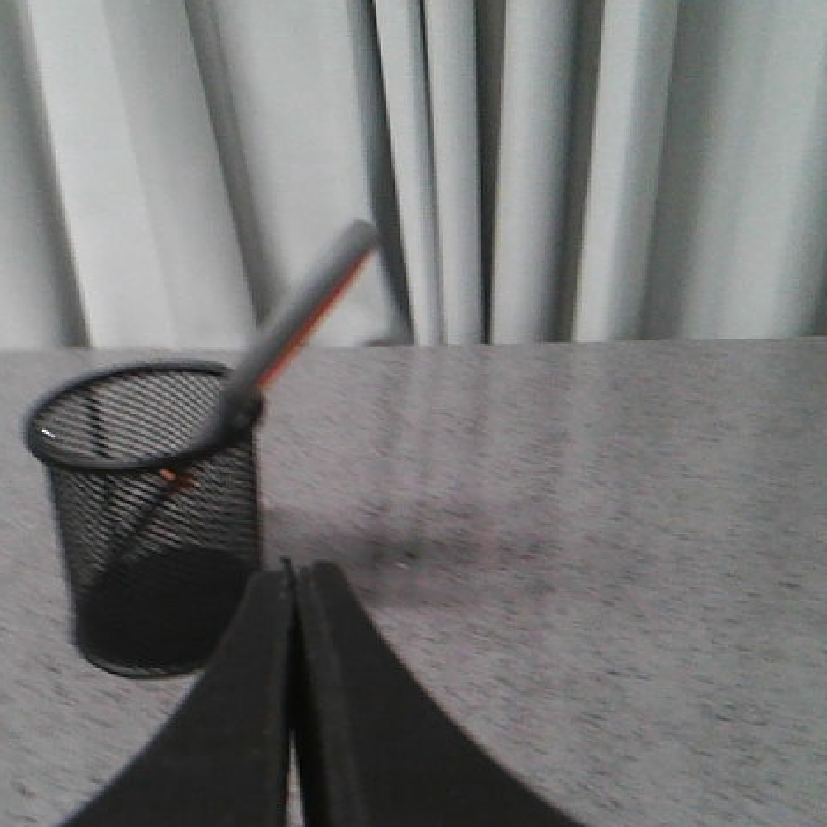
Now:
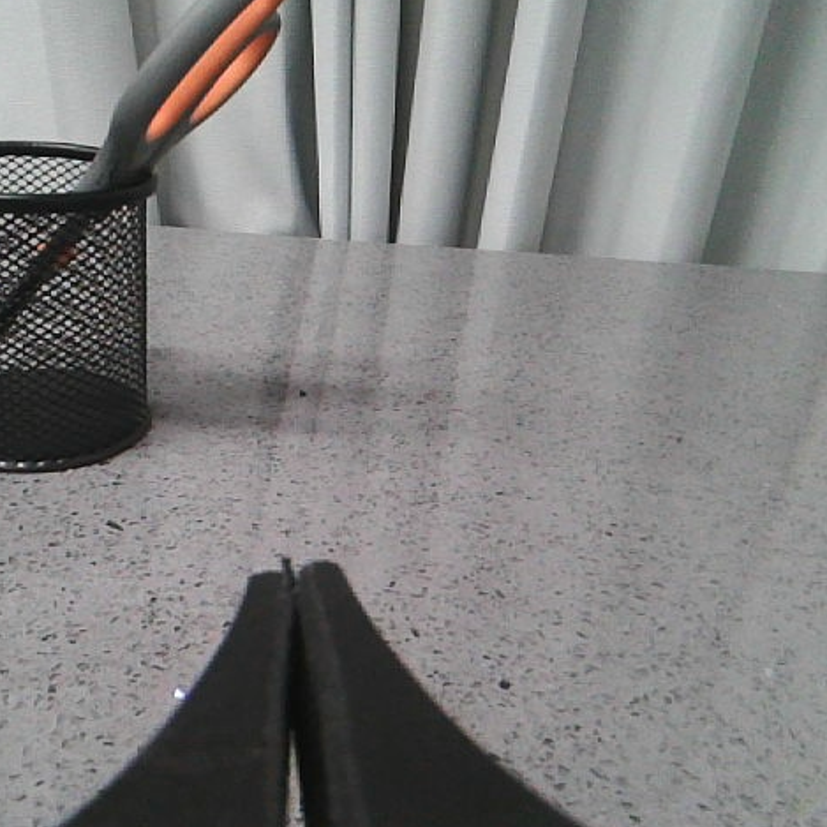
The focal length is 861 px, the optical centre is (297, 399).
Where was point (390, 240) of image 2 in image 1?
[485, 338]
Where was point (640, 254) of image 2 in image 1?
[747, 330]
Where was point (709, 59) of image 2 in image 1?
[800, 137]
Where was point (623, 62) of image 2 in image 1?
[708, 145]
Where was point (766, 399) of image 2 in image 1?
out of view
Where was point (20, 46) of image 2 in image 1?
[120, 202]
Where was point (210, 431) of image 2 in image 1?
hidden
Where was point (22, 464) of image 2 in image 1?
[158, 669]
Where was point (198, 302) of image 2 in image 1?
[302, 444]
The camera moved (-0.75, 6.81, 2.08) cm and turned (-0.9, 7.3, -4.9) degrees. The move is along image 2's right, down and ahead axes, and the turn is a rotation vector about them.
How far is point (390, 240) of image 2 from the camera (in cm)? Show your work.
Match in image 1: (485, 338)
Lens distortion: small
With the camera's turn undone = (485, 338) rotated by (0.9, -7.3, 4.9) degrees = (378, 337)
Shift in y = 337 - 240 = 97 px
Pixels from centre = 337 - 399 = -62 px
Depth = (focal length * move down - pixels from centre * move ahead) / shift = (861 * 6.81 - (-62) * 2.08) / 97 = (5863.41 - (-128.96)) / 97 = 5992.37 / 97 = 61.8 cm
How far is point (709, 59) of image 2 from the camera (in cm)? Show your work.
Match in image 1: (800, 137)
Lens distortion: small
With the camera's turn undone = (800, 137) rotated by (0.9, -7.3, 4.9) degrees = (684, 176)
Shift in y = 176 - 59 = 117 px
Pixels from centre = 176 - 399 = -223 px
Depth = (focal length * move down - pixels from centre * move ahead) / shift = (861 * 6.81 - (-223) * 2.08) / 117 = (5863.41 - (-463.84)) / 117 = 6327.25 / 117 = 54.1 cm
